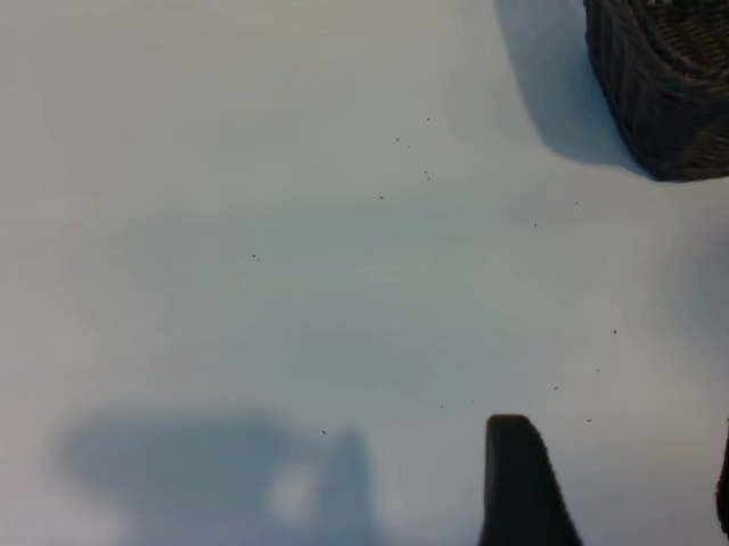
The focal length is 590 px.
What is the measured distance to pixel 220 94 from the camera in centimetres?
49.3

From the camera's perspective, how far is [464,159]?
1.504ft

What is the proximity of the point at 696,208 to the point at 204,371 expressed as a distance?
36.7cm

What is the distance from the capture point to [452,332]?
38.8 centimetres

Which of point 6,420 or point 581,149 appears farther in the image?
point 581,149

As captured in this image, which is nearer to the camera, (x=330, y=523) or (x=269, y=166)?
(x=330, y=523)

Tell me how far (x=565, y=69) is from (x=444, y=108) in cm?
11.4

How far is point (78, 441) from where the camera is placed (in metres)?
0.354

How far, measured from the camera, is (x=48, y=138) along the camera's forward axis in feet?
1.541

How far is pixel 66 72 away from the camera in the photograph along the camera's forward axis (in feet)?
1.659

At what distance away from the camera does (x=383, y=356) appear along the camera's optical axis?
38.0 cm

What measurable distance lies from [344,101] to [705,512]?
14.88 inches

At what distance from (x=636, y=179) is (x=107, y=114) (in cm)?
42.0

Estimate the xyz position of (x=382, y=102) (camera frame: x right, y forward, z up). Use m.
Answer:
(0.009, 0.488, 0.128)

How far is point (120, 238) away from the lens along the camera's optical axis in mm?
424

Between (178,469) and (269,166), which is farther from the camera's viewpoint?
(269,166)

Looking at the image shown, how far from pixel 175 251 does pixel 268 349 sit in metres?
0.103

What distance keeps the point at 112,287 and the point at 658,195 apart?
1.309 feet

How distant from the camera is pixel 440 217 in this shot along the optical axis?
1.418ft

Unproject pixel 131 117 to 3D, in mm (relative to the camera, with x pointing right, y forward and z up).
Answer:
(-195, 481, 114)

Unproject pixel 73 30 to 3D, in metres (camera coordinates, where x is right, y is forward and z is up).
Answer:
(-0.267, 0.532, 0.205)
